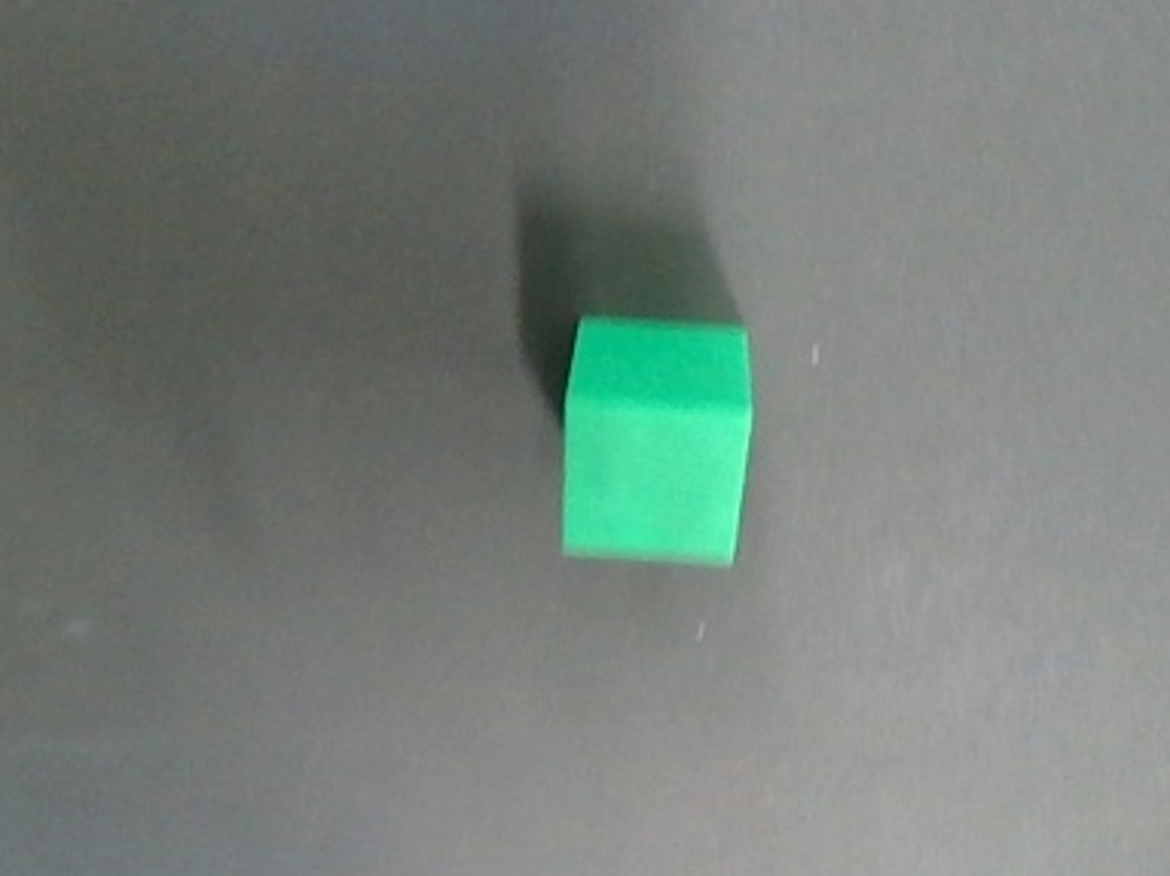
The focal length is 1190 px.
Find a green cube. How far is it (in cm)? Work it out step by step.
Pixel: (655, 398)
Edges: (650, 560), (663, 322)
Span in pixels = √((663 − 650)² + (560 − 322)²) = 238 px
Real span ≈ 4.9 cm
Distance = focal length × real span / span in pixels = 1190 × 4.9 / 238 = 24.5 cm
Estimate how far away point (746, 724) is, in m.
0.32
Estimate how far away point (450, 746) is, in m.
0.33
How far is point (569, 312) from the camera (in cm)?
24.9
